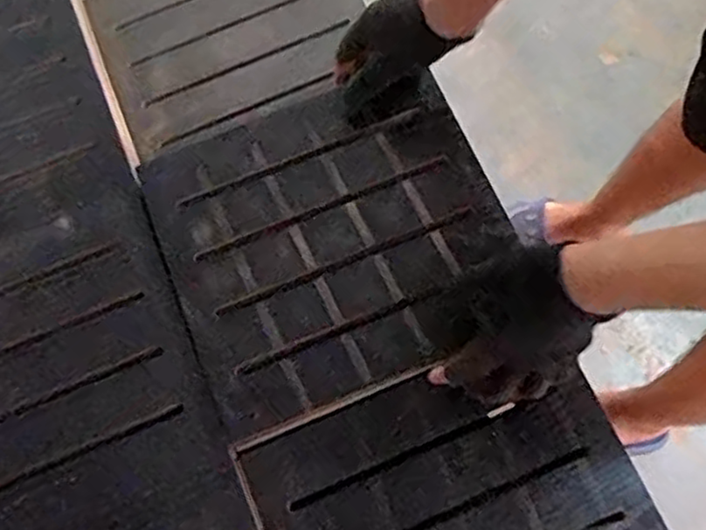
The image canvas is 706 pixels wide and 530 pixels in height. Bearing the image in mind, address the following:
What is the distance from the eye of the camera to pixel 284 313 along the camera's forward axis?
0.643 meters

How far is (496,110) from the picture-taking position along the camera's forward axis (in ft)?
4.931

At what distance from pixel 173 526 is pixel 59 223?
31.6 centimetres

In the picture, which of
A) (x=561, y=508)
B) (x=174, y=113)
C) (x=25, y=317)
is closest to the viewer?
(x=561, y=508)

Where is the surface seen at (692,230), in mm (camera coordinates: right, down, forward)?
(216, -22, 448)

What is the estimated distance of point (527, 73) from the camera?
151.6 centimetres

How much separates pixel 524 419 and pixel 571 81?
3.535ft

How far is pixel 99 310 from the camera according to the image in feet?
2.172

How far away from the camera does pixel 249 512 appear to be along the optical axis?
1.992 ft

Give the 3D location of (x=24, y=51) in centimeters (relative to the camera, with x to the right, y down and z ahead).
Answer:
(-35.7, -23.2, 75.8)

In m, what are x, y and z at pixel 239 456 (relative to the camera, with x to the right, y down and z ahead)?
(-0.100, 0.170, 0.619)

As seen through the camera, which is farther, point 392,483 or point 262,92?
point 262,92

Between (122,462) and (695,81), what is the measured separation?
0.740 m

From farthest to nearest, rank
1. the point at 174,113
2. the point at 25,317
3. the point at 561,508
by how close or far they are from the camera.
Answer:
the point at 174,113 > the point at 25,317 > the point at 561,508

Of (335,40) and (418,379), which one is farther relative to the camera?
(335,40)

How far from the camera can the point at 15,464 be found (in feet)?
2.034

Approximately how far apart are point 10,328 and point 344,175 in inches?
13.79

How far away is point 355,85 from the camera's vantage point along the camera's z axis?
70.8 cm

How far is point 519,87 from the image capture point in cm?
151.2

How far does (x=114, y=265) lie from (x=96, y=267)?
19mm

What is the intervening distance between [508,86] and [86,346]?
1138 millimetres

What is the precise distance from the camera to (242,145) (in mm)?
706

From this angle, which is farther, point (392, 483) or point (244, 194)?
point (244, 194)
